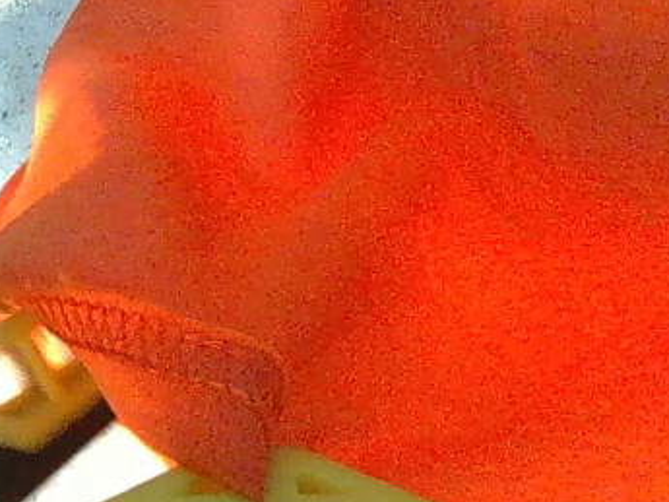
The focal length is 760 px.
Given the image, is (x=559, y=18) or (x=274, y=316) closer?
(x=274, y=316)

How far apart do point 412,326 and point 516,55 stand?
10.9cm

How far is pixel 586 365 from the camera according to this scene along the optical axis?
0.260 metres

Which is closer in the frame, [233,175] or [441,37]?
[233,175]

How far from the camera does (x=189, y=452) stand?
83 millimetres

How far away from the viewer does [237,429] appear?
0.274 feet

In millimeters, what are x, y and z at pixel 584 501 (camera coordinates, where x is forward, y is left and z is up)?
(248, -76, -77)

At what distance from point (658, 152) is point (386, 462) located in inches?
5.48

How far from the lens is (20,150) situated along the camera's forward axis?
0.343 meters

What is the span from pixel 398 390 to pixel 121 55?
15.7 cm

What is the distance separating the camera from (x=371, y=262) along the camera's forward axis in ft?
0.866

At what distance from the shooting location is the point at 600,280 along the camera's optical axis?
10.49 inches

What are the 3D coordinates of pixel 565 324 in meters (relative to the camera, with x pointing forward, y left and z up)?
(0.264, -0.076, -0.024)

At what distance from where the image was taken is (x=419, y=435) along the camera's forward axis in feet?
0.824

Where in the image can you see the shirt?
[191, 363]

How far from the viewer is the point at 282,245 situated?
0.253 metres

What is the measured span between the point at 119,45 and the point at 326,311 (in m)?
0.130
